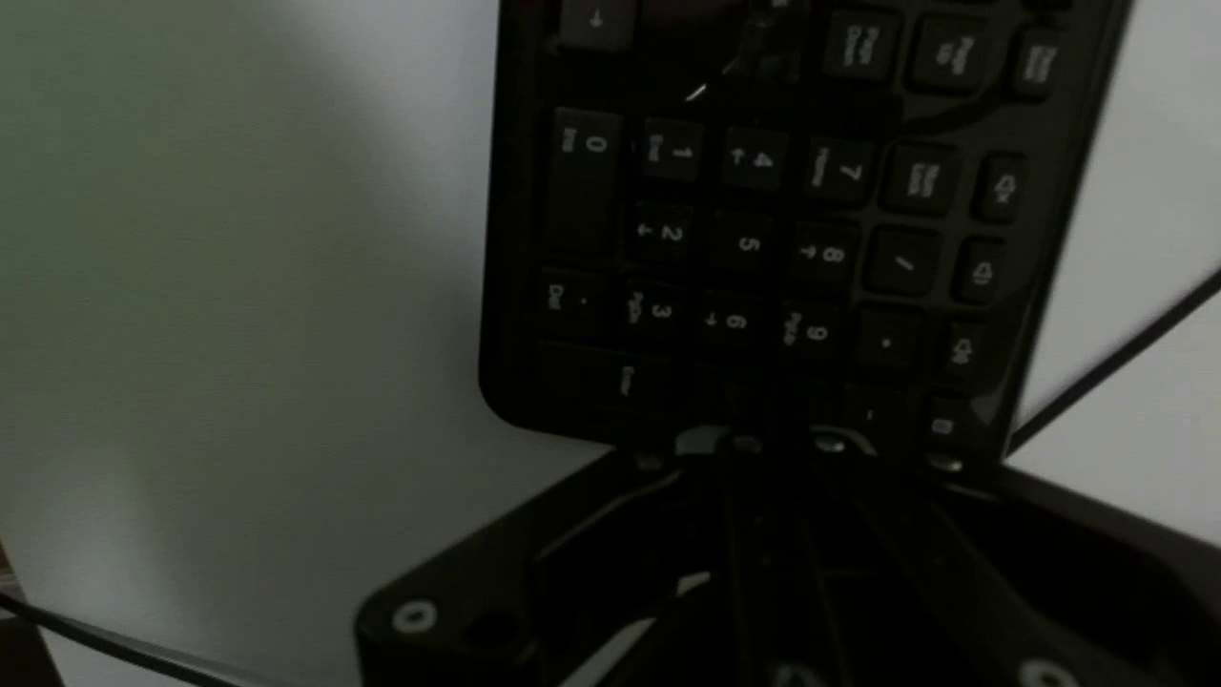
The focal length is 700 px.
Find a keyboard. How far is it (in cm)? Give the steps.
Location: (786, 165)
Opposite edges: (490, 201), (1064, 236)
Apparent size = sqrt((1064 - 490)^2 + (236 - 201)^2) = 575 px
Real size ≈ 13.5 cm
Distance from the camera = focal length * real size / apparent size = 700 * 13.5 / 575 = 16.4 cm
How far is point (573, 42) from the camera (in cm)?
15.9
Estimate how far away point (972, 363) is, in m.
0.169
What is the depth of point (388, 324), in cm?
19.5
